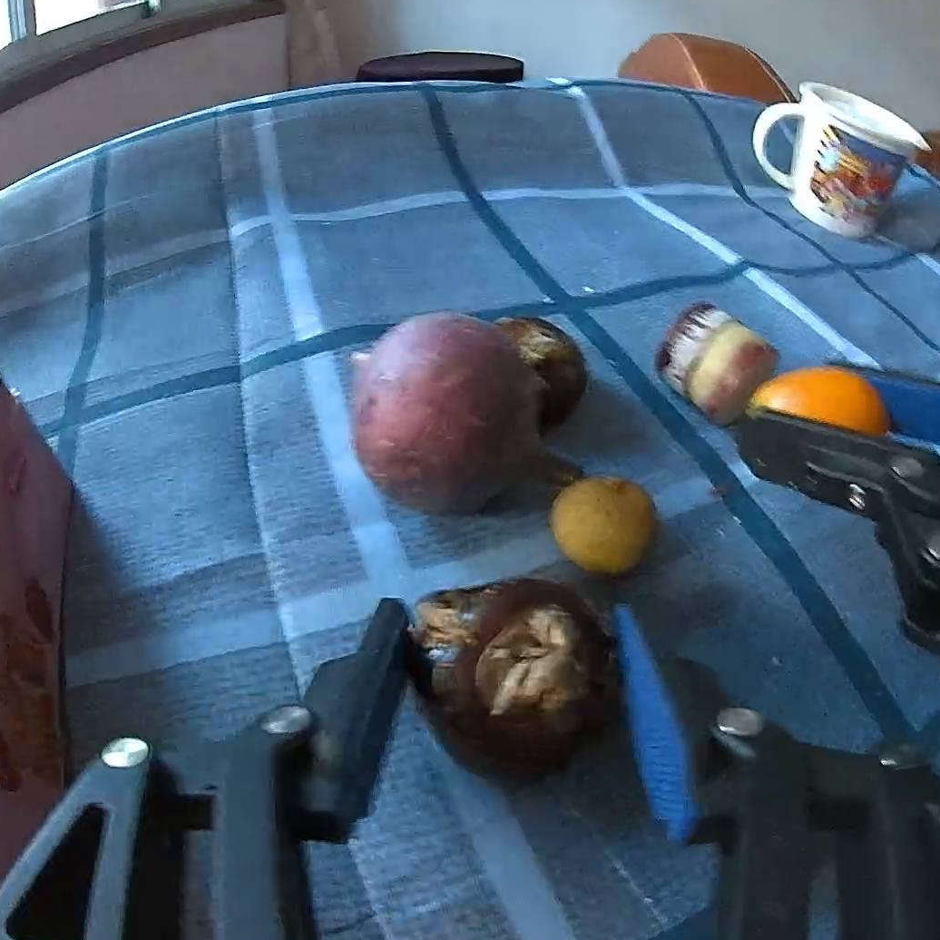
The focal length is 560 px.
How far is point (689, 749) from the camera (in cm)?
7.0
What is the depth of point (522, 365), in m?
0.13
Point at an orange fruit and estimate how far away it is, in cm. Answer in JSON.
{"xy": [827, 395], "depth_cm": 12.6}
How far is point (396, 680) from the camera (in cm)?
9.7
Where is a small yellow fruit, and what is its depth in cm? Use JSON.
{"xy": [604, 522], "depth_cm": 12.9}
